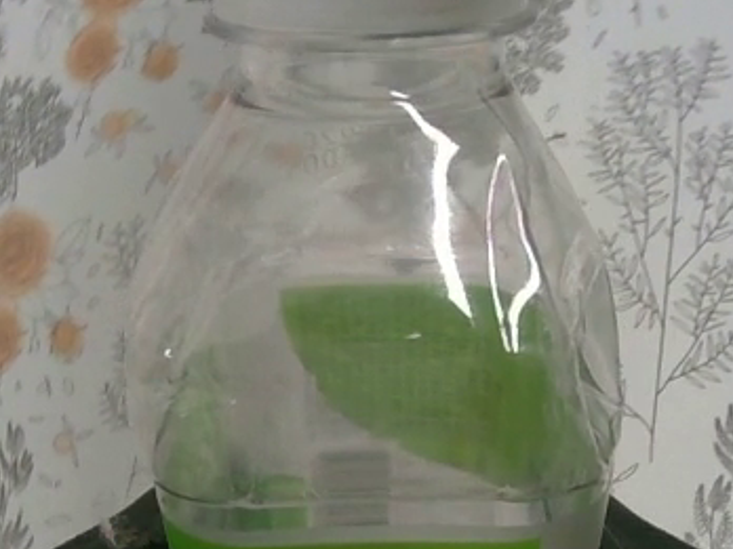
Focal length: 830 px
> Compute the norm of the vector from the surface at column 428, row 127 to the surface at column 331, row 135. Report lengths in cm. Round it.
About 1 cm.
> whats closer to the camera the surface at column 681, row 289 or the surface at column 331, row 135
The surface at column 331, row 135, it seems.
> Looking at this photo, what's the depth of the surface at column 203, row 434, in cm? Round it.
Estimated at 9 cm.
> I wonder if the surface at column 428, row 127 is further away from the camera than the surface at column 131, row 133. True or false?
False
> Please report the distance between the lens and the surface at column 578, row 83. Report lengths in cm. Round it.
About 35 cm.
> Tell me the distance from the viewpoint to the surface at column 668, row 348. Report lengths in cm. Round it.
It's 31 cm away.
